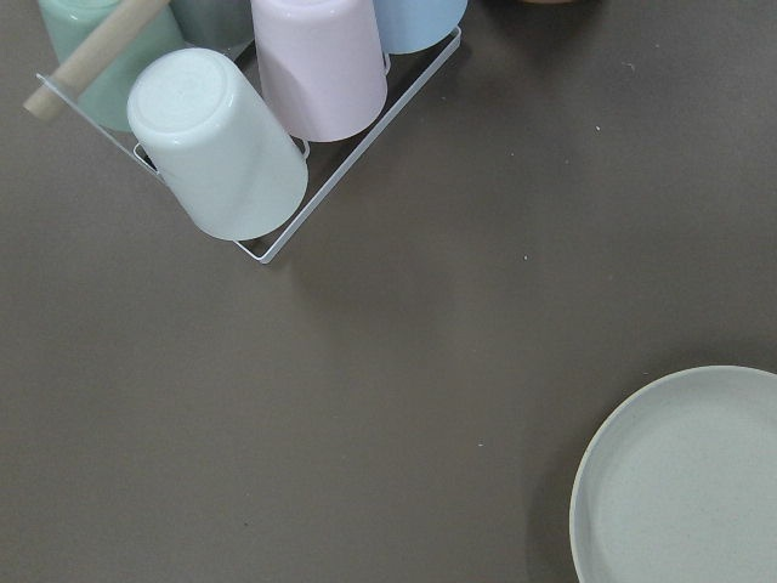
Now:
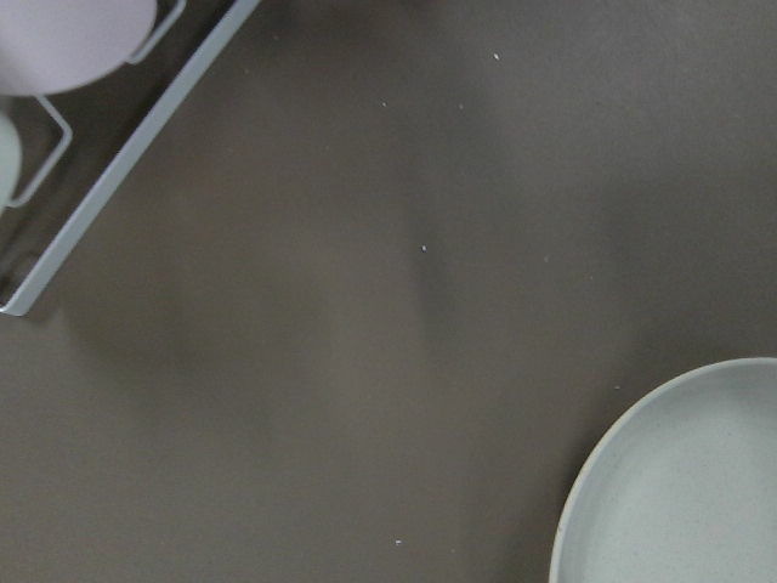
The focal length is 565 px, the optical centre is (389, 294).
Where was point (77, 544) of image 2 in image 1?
[282, 409]
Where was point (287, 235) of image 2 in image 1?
[434, 236]
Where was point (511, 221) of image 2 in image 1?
[589, 247]
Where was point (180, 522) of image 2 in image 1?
[345, 407]
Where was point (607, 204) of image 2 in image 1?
[661, 244]
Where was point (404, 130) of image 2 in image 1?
[523, 174]
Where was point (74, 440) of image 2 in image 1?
[287, 346]
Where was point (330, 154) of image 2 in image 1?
[470, 185]
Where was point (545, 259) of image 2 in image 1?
[609, 276]
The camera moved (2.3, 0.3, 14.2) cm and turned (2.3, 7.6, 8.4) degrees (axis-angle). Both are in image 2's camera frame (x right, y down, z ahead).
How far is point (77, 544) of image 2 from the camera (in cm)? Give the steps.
Match in image 1: (282, 409)
Lens distortion: small
Without the rotation = (282, 409) rotated by (-2.3, -7.6, -8.4) degrees = (221, 458)
Shift in x = 221 − 77 = 144 px
Pixels from centre = 221 − 389 = -168 px
Depth = (focal length × move right − pixels from centre × move ahead) ÷ shift = (565 × 2.3 − (-168) × 14.2) ÷ 144 = (1299.5 − (-2385.6)) ÷ 144 = 3685.1 ÷ 144 = 25.6 cm
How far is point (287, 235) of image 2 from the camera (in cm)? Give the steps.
Match in image 1: (434, 236)
Lens distortion: small
Without the rotation = (434, 236) rotated by (-2.3, -7.6, -8.4) degrees = (352, 258)
Shift in x = 352 − 287 = 65 px
Pixels from centre = 352 − 389 = -37 px
Depth = (focal length × move right − pixels from centre × move ahead) ÷ shift = (565 × 2.3 − (-37) × 14.2) ÷ 65 = (1299.5 − (-525.4)) ÷ 65 = 1824.9 ÷ 65 = 28.1 cm
